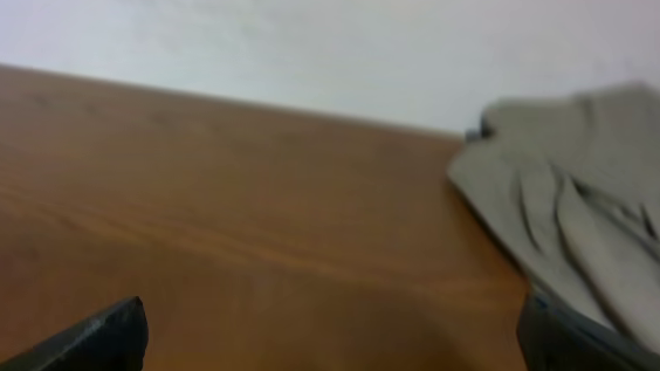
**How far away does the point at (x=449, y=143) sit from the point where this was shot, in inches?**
22.0 inches

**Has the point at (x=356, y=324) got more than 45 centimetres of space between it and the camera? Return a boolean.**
false

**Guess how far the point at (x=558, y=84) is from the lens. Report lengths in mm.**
505 millimetres

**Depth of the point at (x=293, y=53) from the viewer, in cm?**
55.7 centimetres

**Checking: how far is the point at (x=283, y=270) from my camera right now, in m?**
0.325 metres

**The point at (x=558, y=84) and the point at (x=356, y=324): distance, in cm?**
43.3 centimetres

